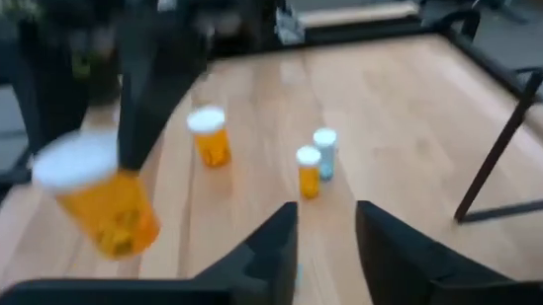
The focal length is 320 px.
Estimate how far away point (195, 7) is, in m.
0.153
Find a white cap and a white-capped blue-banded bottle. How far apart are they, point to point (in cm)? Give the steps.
White cap: pixel (74, 163), depth ≈ 15.7 cm
White-capped blue-banded bottle: pixel (325, 135), depth ≈ 35.6 cm
Difference in the image plane ≈ 14.6 cm
Depth difference = 35.6 − 15.7 = 19.9 cm
Total distance = √(difference in the image plane² + depth difference²) = √(14.6² + 19.9²) = 24.7 cm
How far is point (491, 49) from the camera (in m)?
2.334
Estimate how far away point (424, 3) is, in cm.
300.6
